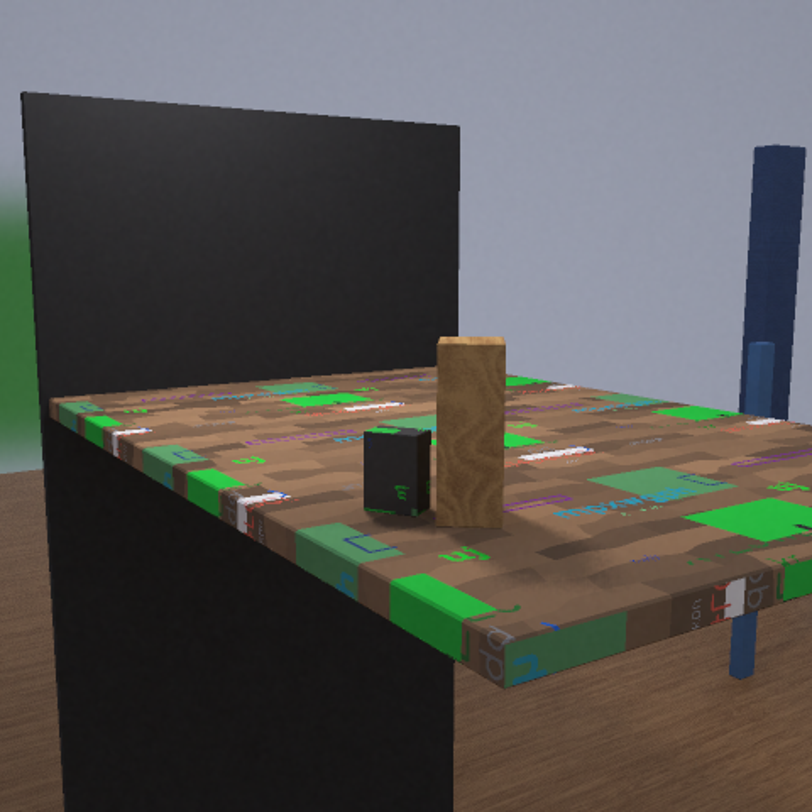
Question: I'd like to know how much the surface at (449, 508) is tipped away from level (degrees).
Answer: 90

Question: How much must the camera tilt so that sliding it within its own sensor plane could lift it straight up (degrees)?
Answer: 9

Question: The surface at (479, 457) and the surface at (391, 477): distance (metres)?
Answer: 0.084

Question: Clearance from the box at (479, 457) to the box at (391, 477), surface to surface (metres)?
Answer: 0.007

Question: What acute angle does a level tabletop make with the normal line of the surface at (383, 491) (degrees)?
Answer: 0

